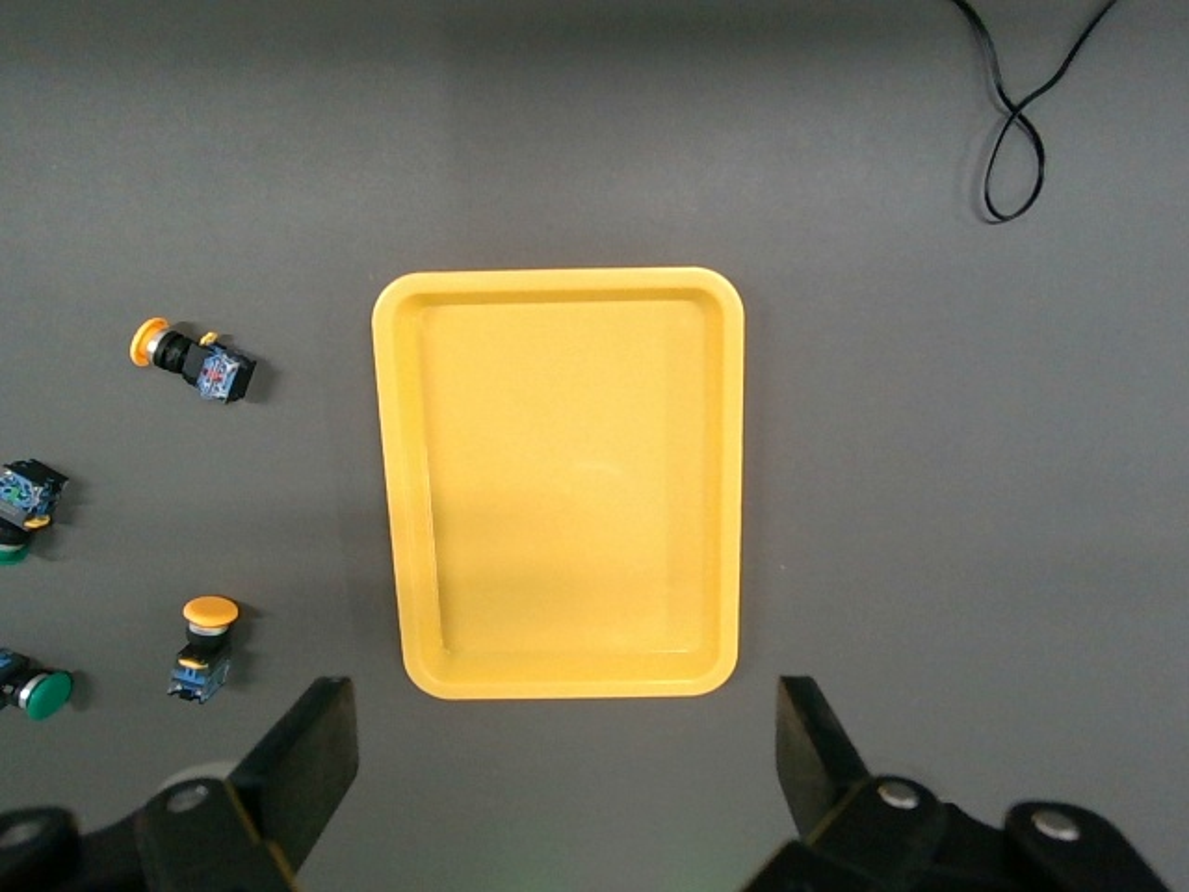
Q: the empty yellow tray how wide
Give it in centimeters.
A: 26.8 cm
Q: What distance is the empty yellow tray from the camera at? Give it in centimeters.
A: 56.8 cm
